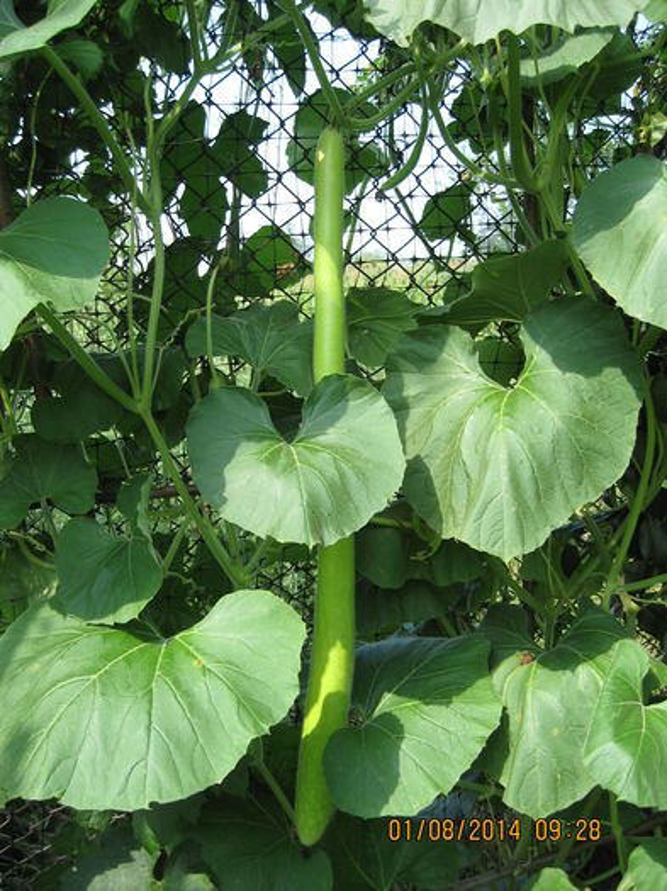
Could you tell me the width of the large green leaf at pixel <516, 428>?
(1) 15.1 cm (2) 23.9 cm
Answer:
(2)
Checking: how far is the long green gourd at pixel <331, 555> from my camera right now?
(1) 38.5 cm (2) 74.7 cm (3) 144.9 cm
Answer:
(3)
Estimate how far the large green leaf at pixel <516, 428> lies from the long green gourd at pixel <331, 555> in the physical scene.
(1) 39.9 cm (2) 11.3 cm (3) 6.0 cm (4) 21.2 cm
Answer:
(4)
